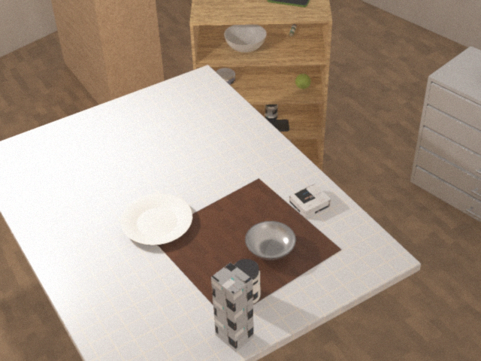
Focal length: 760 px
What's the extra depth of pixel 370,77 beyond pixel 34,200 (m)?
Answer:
Around 1.94 meters.
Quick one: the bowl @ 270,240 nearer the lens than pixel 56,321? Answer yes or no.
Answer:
Yes.
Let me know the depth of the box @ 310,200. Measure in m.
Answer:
Around 2.08 meters.
